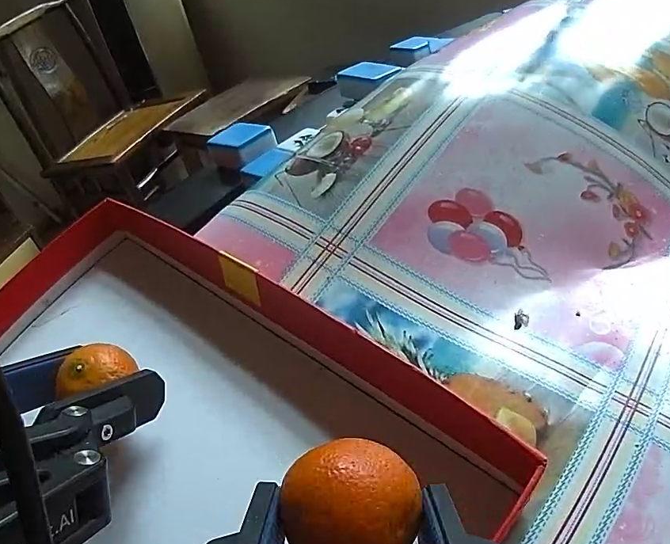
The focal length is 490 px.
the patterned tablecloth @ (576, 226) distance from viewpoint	22.0 cm
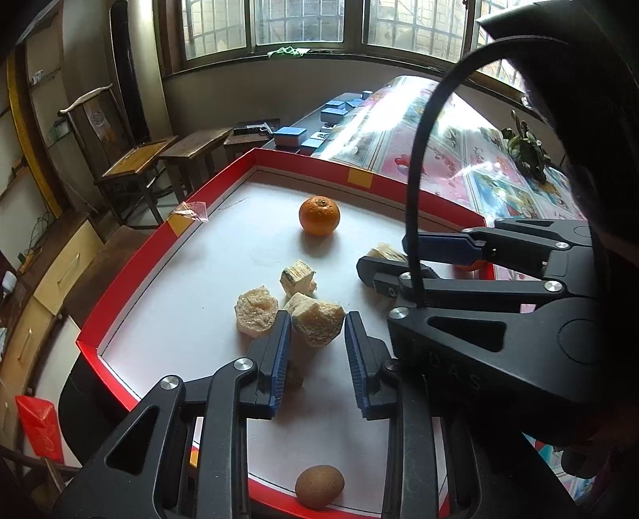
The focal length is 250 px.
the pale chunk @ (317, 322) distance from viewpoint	11.5 cm
